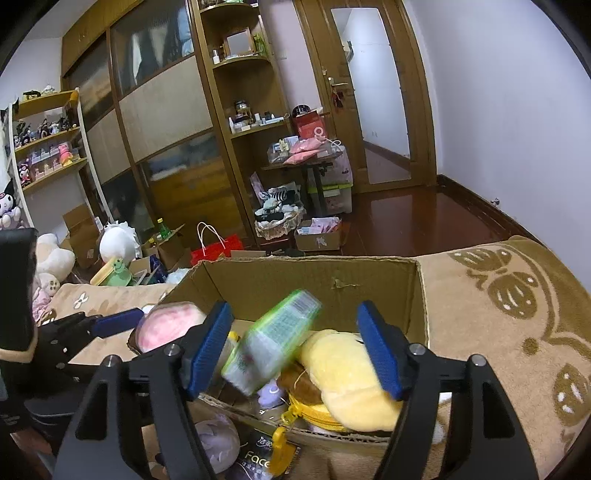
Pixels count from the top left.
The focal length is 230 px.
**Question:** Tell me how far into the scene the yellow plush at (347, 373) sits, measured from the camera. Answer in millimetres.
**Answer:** 107 millimetres

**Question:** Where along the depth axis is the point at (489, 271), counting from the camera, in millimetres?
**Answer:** 251 millimetres

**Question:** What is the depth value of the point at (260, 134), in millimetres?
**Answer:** 1295 millimetres

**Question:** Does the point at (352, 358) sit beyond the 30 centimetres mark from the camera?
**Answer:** No

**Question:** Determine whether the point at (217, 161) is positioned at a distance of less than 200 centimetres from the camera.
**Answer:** Yes

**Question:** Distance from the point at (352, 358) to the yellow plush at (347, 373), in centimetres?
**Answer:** 1.1 centimetres

